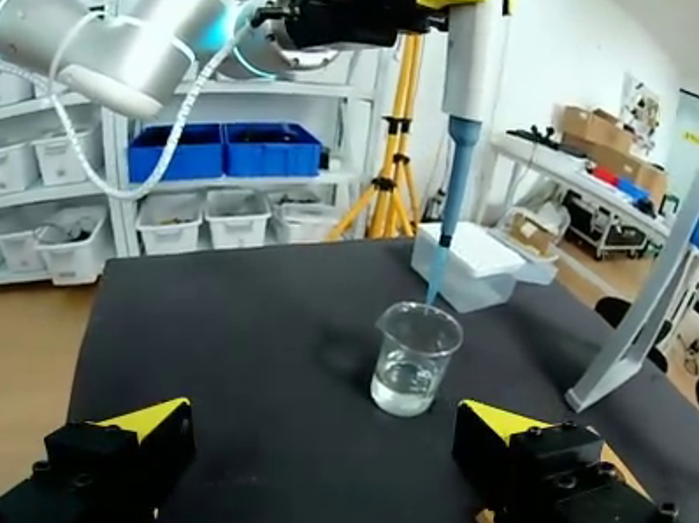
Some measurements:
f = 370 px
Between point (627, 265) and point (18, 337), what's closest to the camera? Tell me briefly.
Point (18, 337) is in front.
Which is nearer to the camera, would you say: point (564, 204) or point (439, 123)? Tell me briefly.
The closer one is point (439, 123).
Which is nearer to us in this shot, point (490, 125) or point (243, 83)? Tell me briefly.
Should be point (243, 83).
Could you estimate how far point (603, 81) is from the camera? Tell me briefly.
About 9.2 feet from the camera.
